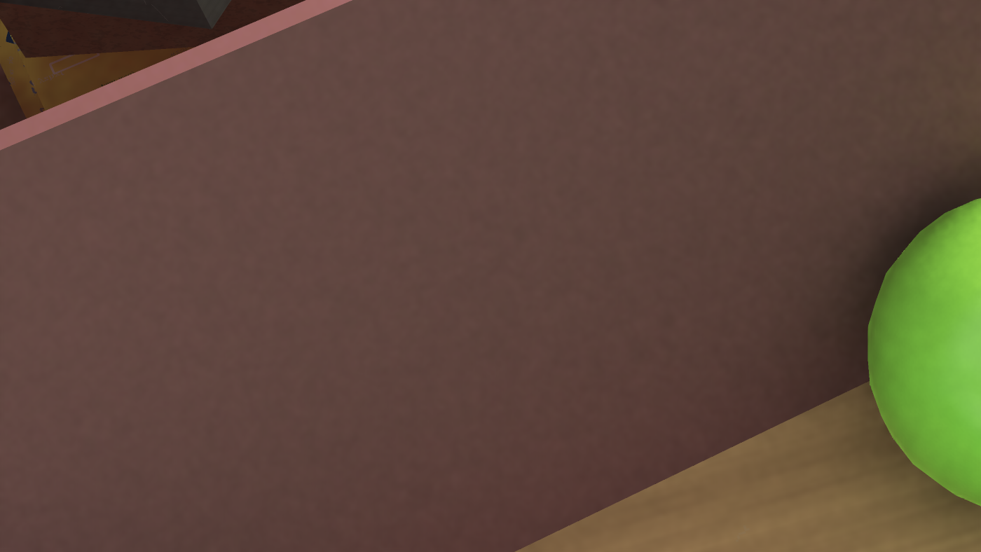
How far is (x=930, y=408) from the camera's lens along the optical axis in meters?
0.433

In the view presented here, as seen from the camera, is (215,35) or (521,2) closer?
(521,2)

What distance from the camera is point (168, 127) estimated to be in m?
0.368

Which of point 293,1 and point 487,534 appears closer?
point 487,534

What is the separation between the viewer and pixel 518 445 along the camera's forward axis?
0.463 meters

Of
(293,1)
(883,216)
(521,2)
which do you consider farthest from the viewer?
(293,1)

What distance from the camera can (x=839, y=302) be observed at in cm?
47.8

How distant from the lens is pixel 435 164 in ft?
1.312

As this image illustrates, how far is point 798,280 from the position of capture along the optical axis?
0.467 m

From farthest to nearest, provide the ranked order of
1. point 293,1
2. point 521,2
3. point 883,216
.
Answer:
point 293,1, point 883,216, point 521,2

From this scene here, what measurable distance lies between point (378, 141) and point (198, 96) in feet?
0.132

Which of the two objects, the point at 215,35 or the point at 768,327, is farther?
the point at 215,35

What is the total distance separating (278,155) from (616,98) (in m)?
0.072

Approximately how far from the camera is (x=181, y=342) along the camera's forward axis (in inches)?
15.80

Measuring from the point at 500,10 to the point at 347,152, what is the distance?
4.0 centimetres

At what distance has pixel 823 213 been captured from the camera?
0.456m

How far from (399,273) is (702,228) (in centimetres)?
7.2

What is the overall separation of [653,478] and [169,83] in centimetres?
18.2

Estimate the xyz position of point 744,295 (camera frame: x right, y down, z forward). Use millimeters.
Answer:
(58, 5, 463)

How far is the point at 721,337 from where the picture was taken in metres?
0.469

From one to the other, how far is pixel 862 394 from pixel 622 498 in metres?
0.066

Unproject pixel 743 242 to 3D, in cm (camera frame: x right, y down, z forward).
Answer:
(5.7, -0.8, 45.1)

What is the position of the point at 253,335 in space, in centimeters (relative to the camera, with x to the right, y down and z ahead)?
(-4.8, 1.2, 40.8)
